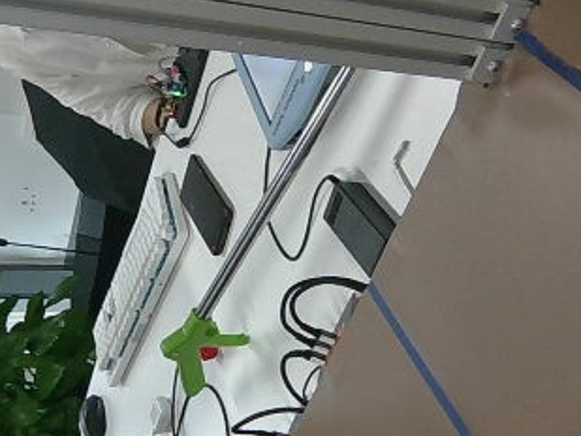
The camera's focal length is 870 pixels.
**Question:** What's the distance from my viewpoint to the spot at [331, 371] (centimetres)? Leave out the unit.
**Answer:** 79.1

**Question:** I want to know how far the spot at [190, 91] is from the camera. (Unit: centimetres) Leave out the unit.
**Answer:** 126.8

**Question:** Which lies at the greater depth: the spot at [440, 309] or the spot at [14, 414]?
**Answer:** spot at [14, 414]

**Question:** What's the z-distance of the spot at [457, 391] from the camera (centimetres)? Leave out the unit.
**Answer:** 64.1

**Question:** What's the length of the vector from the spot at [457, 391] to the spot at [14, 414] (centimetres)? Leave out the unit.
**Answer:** 255.9

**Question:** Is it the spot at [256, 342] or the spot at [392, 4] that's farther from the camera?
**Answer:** spot at [256, 342]

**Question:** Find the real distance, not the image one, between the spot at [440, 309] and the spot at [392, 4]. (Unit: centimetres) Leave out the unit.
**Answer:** 23.4

